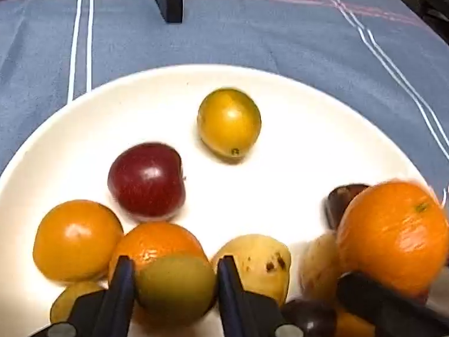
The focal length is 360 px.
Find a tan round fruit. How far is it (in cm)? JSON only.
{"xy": [228, 117], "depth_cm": 19.9}
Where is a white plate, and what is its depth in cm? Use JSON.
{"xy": [314, 146], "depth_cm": 22.9}
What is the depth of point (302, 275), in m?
0.169
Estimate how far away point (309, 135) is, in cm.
23.1
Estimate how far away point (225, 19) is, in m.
0.342
